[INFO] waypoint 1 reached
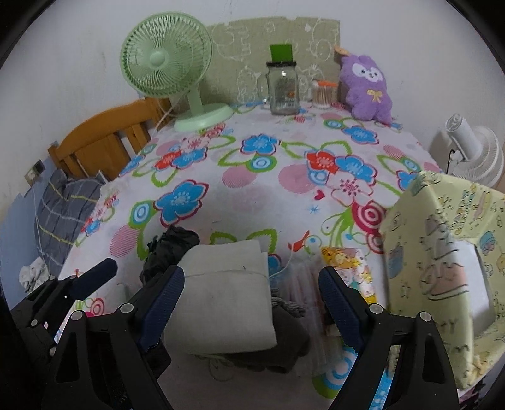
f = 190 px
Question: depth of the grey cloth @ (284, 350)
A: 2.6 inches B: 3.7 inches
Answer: B: 3.7 inches

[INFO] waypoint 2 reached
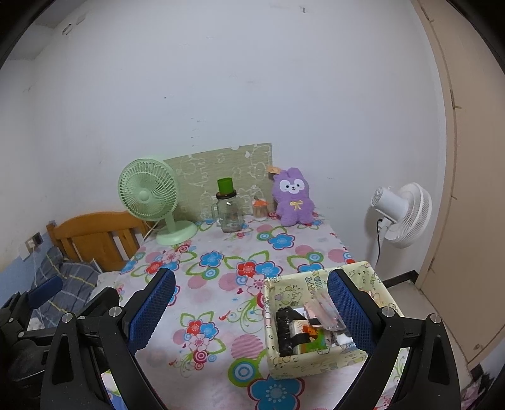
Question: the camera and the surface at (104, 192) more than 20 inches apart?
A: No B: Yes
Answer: B: Yes

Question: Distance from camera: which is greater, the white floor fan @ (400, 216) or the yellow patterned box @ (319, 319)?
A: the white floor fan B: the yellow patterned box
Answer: A: the white floor fan

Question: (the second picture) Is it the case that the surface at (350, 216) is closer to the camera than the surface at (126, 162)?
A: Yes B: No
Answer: B: No

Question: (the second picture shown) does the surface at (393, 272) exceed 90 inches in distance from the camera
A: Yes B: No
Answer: B: No

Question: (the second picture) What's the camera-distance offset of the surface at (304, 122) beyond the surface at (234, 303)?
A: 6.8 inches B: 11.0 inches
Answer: B: 11.0 inches

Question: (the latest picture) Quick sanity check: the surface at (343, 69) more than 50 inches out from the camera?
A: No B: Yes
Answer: A: No

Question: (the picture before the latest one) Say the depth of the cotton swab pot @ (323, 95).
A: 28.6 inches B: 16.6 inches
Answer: B: 16.6 inches

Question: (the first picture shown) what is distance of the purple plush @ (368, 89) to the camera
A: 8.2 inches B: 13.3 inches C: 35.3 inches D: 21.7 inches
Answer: B: 13.3 inches

